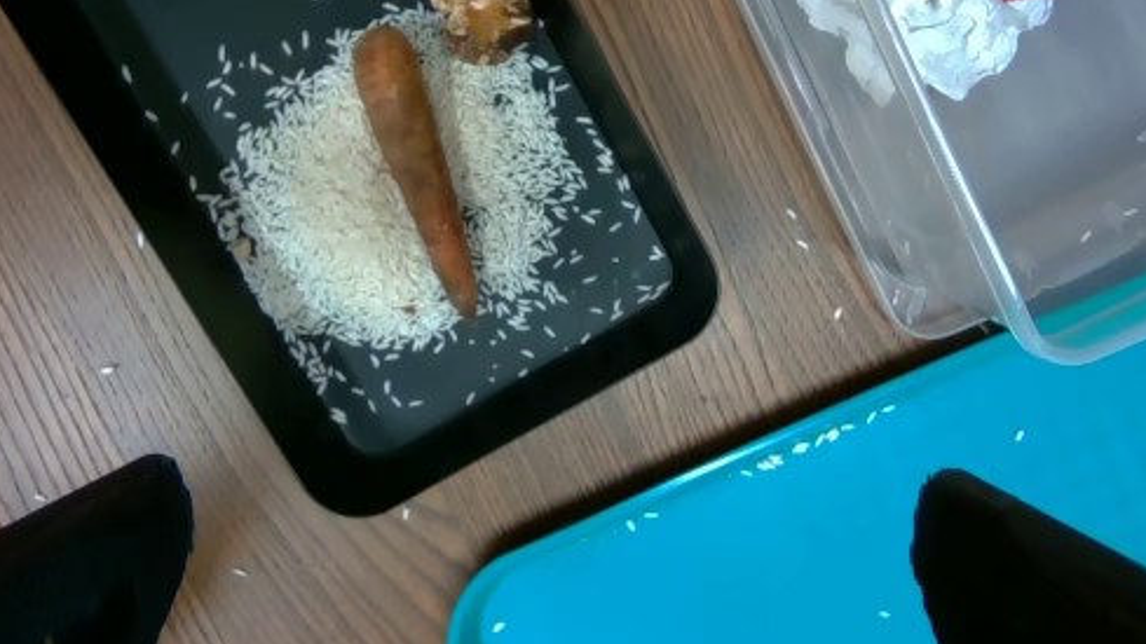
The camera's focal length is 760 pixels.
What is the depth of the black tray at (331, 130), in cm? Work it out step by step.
Physical span ≈ 20.0 cm
Edge pixels: (147, 233), (567, 0)
Apparent span = √((567 - 147)² + (233 - 0)²) = 480 px
Depth = focal length × physical span / apparent span = 760 × 20.0 / 480 = 31.7 cm
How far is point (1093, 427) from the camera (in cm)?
35.8
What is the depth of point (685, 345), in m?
0.323
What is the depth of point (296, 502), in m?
0.343
